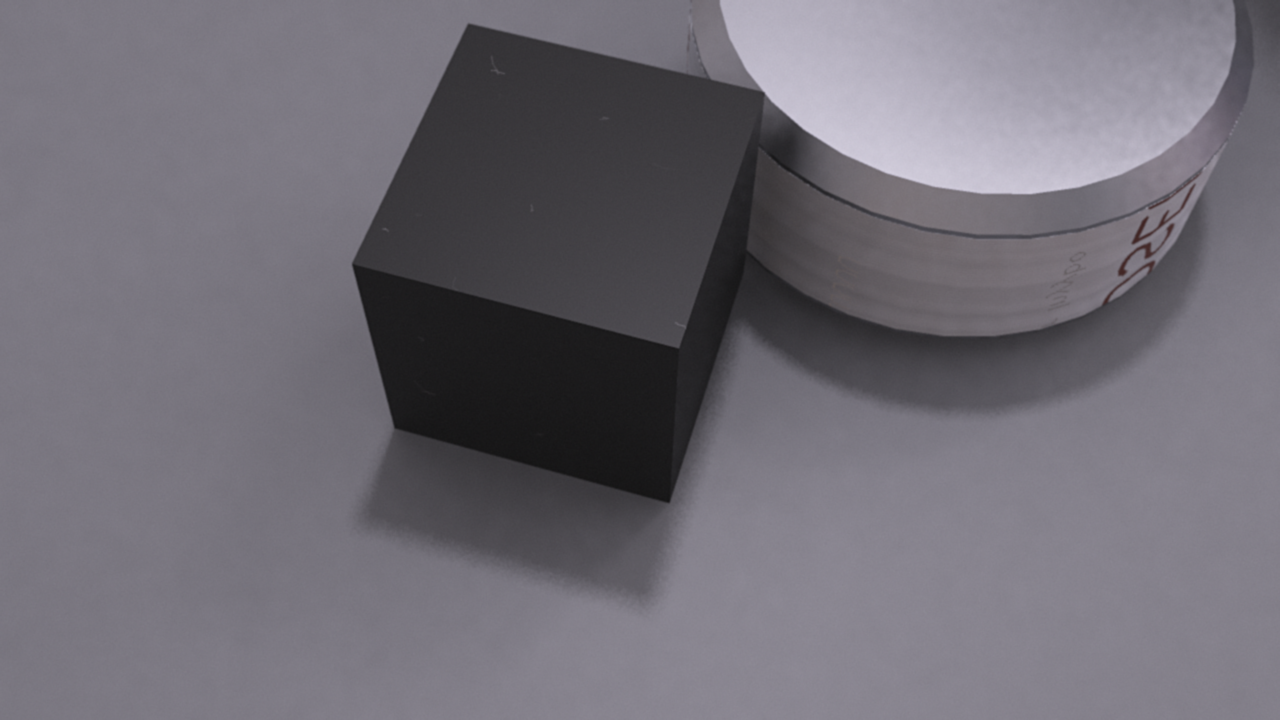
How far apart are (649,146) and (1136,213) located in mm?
70

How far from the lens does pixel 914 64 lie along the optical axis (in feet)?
0.735

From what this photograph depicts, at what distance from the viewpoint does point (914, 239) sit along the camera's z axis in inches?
8.53

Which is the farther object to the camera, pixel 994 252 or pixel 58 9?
pixel 58 9

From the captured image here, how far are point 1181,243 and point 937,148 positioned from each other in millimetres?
59

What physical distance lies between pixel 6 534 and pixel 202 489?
2.8 cm

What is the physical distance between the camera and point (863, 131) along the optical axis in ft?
0.713

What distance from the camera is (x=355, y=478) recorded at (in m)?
0.227

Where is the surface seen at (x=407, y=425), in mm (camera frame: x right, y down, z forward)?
(-34, 10, 230)

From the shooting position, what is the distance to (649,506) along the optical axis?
0.740ft

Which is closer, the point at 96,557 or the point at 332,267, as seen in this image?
the point at 96,557

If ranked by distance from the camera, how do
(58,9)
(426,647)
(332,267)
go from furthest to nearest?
1. (58,9)
2. (332,267)
3. (426,647)

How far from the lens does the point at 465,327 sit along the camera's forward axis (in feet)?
0.657

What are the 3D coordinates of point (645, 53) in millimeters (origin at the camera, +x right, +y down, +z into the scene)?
(1, -54, 271)

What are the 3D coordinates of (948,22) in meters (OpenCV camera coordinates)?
(0.046, -0.050, 0.228)

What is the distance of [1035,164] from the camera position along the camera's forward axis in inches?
8.45

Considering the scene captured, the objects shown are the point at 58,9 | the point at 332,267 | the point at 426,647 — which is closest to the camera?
the point at 426,647

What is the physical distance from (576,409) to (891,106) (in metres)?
0.062

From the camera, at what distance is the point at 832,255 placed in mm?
228

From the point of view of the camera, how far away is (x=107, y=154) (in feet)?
0.848

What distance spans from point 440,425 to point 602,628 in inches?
1.51

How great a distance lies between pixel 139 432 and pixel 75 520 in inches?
0.63

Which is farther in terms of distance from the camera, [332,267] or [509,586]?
[332,267]
